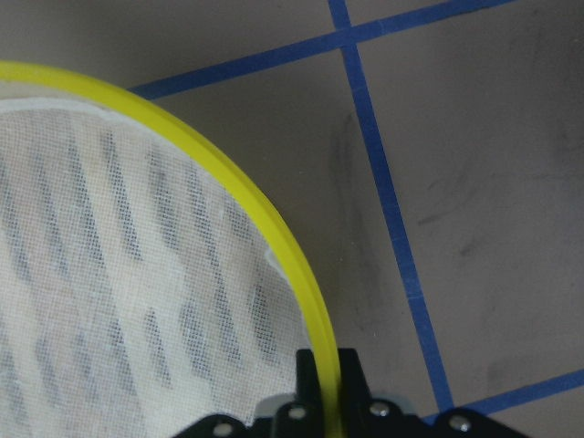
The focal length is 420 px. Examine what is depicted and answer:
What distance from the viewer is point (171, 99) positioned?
0.249 meters

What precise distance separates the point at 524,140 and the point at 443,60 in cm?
6.9

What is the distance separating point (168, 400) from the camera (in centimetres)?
17.5

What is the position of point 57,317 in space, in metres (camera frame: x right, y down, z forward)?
(-0.099, 0.042, 0.174)

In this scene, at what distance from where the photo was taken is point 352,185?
0.828 ft

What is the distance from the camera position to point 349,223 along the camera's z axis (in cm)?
25.3

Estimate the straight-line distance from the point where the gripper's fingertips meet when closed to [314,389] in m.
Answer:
0.033

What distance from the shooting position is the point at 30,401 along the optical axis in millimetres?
174

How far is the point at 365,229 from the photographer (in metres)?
0.253

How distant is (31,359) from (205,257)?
0.084 meters

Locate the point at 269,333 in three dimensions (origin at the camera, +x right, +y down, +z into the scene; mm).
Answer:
(-11, 48, 172)

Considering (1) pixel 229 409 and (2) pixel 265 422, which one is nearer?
(2) pixel 265 422

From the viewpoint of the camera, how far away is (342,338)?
254 mm

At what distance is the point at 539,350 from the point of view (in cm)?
25.7

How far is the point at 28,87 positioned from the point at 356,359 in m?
0.152

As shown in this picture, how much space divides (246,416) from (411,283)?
12.9 cm

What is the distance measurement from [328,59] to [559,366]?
0.769ft

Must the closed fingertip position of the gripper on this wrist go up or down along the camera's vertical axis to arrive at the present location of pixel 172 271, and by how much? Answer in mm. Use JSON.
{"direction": "up", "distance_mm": 37}

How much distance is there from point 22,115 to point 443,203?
0.218 metres

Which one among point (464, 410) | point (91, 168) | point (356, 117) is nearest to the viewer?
point (464, 410)

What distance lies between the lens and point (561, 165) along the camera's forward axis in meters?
0.256

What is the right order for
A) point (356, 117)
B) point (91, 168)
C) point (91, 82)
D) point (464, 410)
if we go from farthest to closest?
point (356, 117), point (91, 168), point (91, 82), point (464, 410)

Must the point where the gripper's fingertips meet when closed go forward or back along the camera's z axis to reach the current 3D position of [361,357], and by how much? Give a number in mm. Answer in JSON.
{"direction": "forward", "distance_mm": 95}

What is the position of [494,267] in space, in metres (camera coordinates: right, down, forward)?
(0.119, 0.031, 0.256)

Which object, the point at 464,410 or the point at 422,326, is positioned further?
the point at 422,326

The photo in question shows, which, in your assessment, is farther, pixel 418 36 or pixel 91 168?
pixel 418 36

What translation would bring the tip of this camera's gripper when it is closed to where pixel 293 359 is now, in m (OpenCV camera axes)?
(-0.012, -0.003, 0.008)
